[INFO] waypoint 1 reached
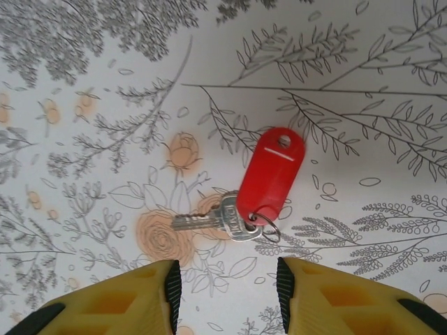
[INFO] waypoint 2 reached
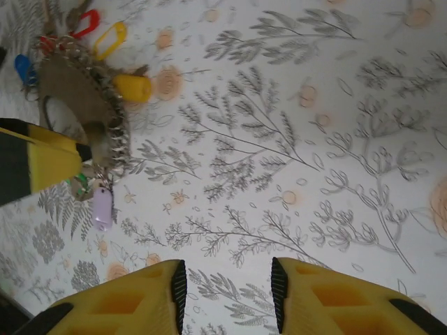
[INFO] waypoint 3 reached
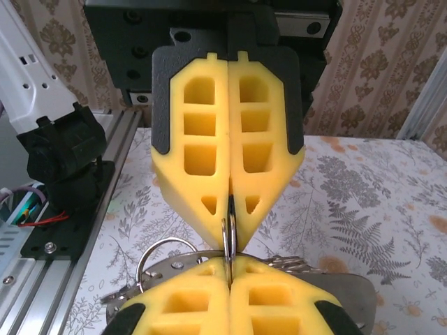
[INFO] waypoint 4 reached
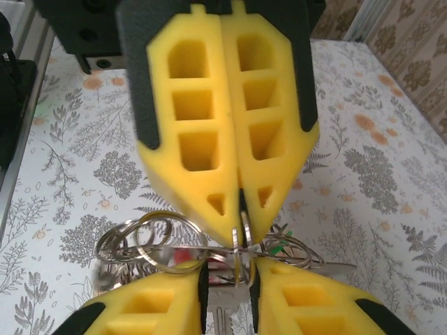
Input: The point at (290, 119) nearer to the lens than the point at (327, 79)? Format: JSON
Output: {"answer": true}
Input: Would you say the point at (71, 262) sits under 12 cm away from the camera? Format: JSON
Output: {"answer": false}
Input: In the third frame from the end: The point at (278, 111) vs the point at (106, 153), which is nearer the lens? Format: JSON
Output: {"answer": "point at (278, 111)"}
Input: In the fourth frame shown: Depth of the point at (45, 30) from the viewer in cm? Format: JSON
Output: {"answer_cm": 49.4}
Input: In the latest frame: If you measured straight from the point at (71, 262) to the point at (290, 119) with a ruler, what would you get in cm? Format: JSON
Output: {"answer_cm": 29.8}
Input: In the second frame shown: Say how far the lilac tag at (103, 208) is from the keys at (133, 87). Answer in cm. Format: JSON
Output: {"answer_cm": 12.6}
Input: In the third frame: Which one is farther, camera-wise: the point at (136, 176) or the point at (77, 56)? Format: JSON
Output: {"answer": "point at (77, 56)"}
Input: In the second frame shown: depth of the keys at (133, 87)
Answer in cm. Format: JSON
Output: {"answer_cm": 24.6}
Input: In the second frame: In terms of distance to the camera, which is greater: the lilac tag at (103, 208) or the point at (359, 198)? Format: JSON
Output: {"answer": "lilac tag at (103, 208)"}
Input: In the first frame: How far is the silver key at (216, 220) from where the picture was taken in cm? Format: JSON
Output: {"answer_cm": 14.4}
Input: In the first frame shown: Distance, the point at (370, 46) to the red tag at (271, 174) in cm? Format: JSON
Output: {"answer_cm": 6.4}
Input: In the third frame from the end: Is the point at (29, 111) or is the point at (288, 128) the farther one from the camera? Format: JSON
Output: {"answer": "point at (29, 111)"}
